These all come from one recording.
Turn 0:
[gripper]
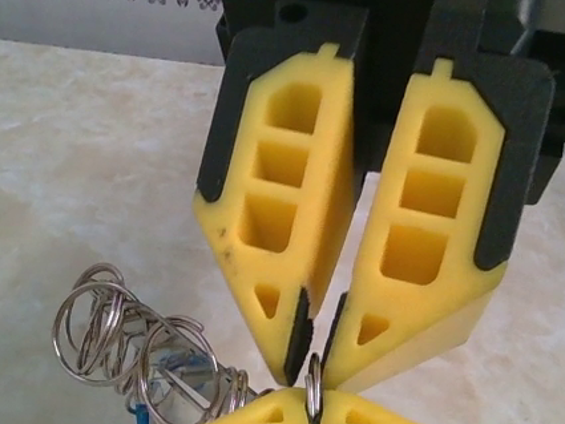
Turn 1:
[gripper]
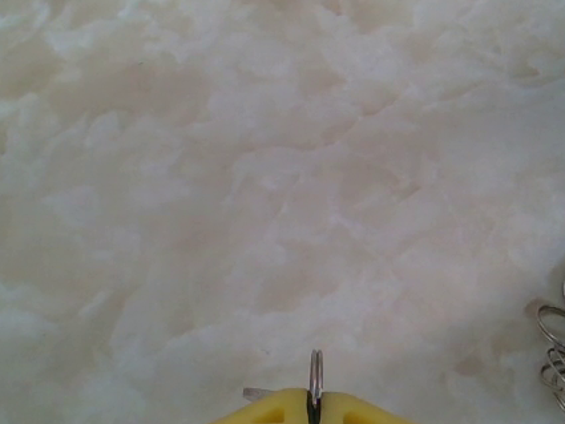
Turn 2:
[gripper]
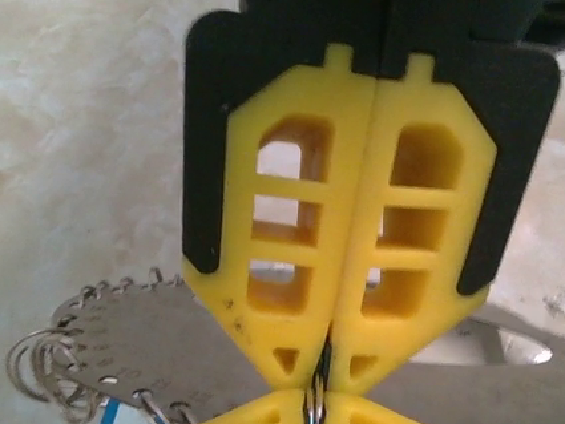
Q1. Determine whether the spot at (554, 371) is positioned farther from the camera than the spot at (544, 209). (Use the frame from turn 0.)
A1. no

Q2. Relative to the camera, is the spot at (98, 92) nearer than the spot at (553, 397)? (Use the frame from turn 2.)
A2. no

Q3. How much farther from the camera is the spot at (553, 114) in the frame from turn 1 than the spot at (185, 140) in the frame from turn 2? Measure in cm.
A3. 15.8 cm

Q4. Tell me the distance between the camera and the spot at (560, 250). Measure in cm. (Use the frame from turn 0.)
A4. 36.0 cm

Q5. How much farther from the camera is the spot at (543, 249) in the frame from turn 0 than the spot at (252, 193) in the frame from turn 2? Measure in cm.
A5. 28.0 cm

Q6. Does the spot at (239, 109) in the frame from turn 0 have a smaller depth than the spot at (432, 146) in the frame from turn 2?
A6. no

